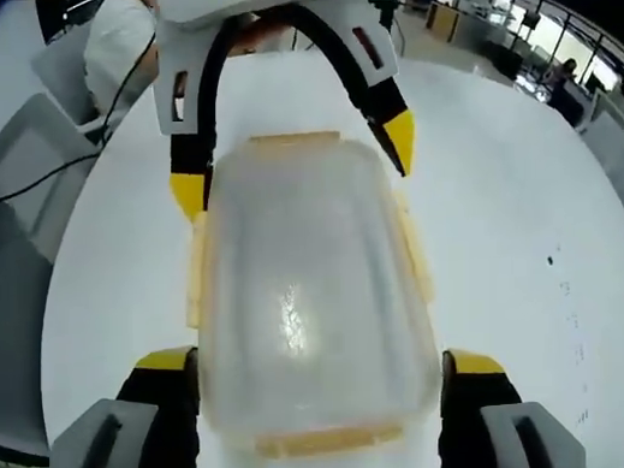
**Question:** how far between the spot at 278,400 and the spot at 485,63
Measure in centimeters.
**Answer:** 467.8 centimeters

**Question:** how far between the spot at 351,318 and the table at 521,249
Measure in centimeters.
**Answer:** 21.4 centimeters

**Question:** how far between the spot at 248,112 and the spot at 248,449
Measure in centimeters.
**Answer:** 35.6 centimeters

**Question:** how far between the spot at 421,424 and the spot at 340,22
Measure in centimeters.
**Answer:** 25.2 centimeters

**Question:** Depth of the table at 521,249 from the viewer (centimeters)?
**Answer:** 20.8 centimeters

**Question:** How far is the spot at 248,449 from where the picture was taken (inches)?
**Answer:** 4.8 inches

